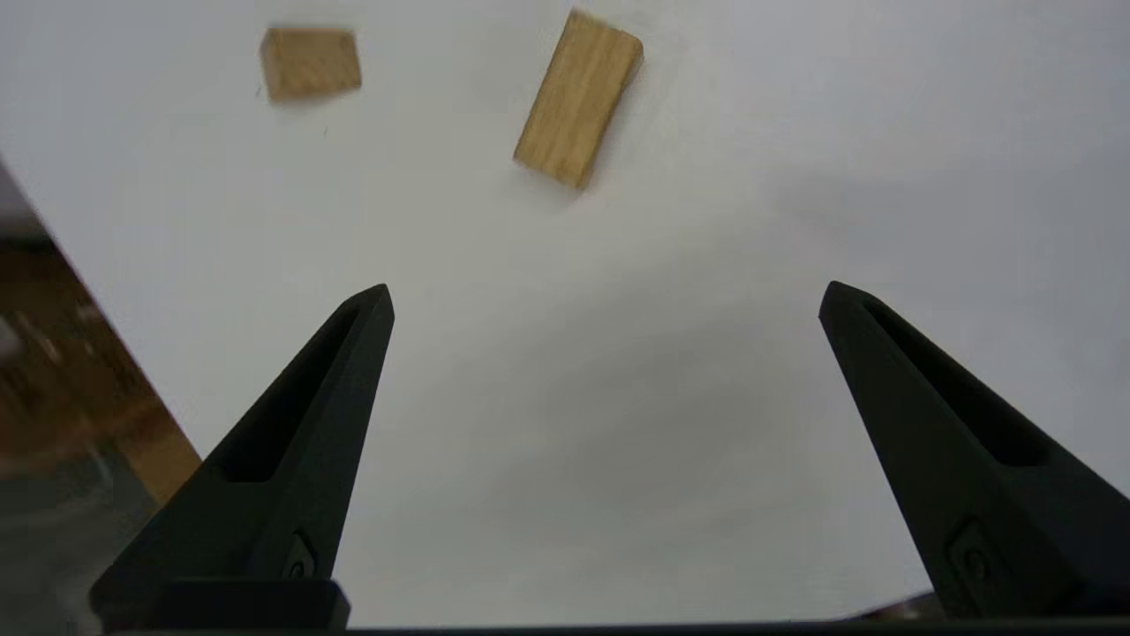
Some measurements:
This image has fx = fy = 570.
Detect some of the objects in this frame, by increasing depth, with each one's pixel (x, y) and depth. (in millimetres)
wooden block: [592, 62]; 212 mm
wooden block: [297, 63]; 242 mm

